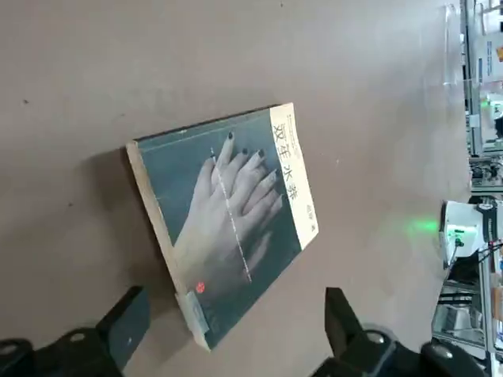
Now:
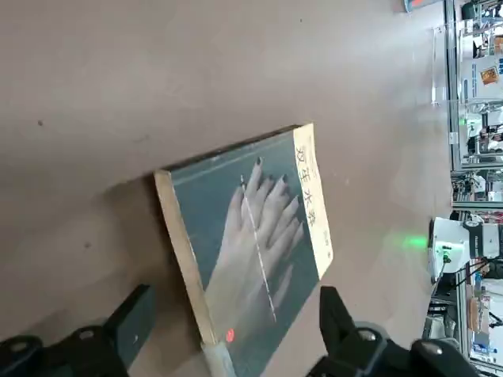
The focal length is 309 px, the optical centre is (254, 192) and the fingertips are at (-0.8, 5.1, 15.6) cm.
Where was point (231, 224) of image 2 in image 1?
[201, 190]
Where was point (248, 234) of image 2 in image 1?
[219, 201]
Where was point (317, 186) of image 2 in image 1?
[298, 162]
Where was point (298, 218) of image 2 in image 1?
[276, 190]
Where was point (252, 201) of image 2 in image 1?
[223, 172]
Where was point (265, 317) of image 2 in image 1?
[239, 276]
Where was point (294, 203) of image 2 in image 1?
[271, 177]
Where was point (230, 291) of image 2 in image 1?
[200, 248]
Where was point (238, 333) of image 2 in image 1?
[210, 287]
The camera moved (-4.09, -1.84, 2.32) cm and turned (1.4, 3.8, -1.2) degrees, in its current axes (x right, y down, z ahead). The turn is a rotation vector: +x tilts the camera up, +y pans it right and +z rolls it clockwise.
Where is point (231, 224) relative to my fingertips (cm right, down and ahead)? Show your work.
In image 1: (201, 190)
Lens distortion: small
Without the rotation = (201, 190) rotated by (-1.4, -3.8, 1.2) degrees = (180, 196)
Disparity in x = 180 - 231 = -51 px
Pixels from centre = 180 - 254 = -74 px
Depth = (focal length × move right - pixels from centre × move ahead) / disparity = (309 × (-4.09) - (-74) × 2.32) / (-51) = (-1263.81 - (-171.68)) / (-51) = -1092.13 / (-51) = 21.4 cm
Right of the camera = (x - centre x) × depth / focal length = (231 - 254) × 21.4 / 309 = -1.6 cm
Down from the camera = (y - centre y) × depth / focal length = (224 - 192) × 21.4 / 309 = 2.2 cm
From the fingertips = (right, down, depth) - fingertips = (-1.6, 2.2, 21.4) - (-0.8, 5.1, 15.6) = (-0.8, -2.9, 5.8) cm
If I closed now, would that point be between the fingertips? no
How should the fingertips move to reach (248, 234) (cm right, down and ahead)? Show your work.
In image 1: (219, 201)
Lens distortion: small
Without the rotation = (219, 201) rotated by (-1.4, -3.8, 1.2) degrees = (198, 208)
Disparity in x = 198 - 248 = -50 px
Pixels from centre = 198 - 254 = -56 px
Depth = (focal length × move right - pixels from centre × move ahead) / disparity = (309 × (-4.09) - (-56) × 2.32) / (-50) = (-1263.81 - (-129.92)) / (-50) = -1133.89 / (-50) = 22.7 cm
Right of the camera = (x - centre x) × depth / focal length = (248 - 254) × 22.7 / 309 = -0.4 cm
Down from the camera = (y - centre y) × depth / focal length = (234 - 192) × 22.7 / 309 = 3.1 cm
From the fingertips = (right, down, depth) - fingertips = (-0.4, 3.1, 22.7) - (-0.8, 5.1, 15.6) = (0.4, -2.0, 7.1) cm
If I closed now, would that point be between the fingertips? no
